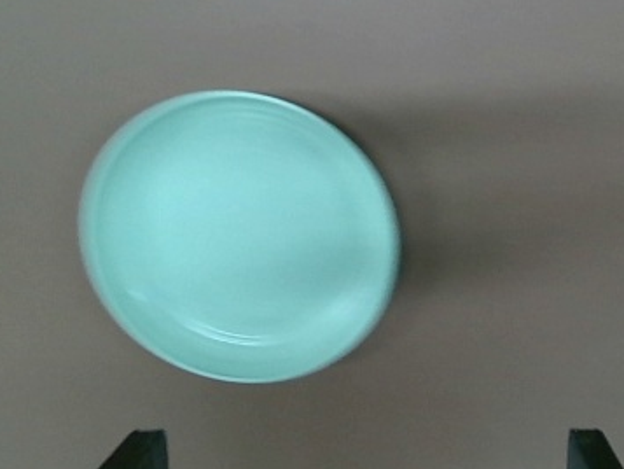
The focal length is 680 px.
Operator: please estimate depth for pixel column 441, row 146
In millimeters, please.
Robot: about 430mm
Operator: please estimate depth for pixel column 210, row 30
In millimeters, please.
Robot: about 426mm
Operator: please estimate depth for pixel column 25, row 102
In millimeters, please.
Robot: about 458mm
